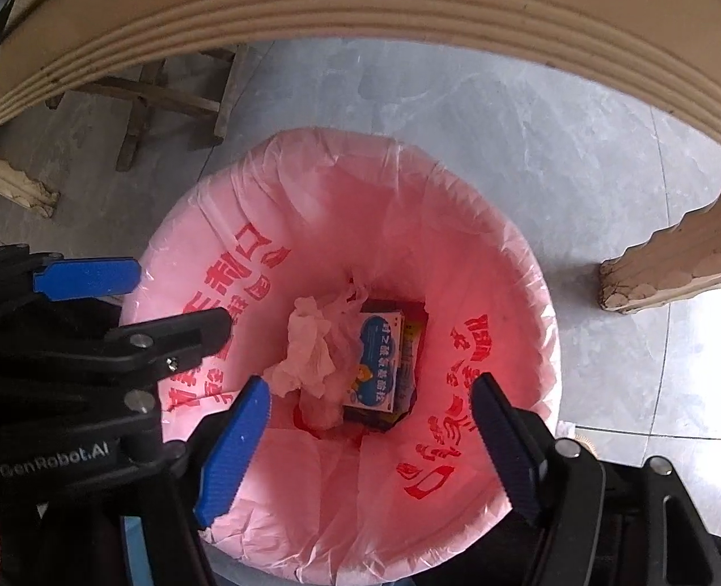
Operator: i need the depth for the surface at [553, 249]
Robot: About 42.9 cm
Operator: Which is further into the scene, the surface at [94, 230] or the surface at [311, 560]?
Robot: The surface at [94, 230]
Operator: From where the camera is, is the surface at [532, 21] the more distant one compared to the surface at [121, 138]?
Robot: No
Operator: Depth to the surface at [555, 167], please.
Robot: About 45.3 cm
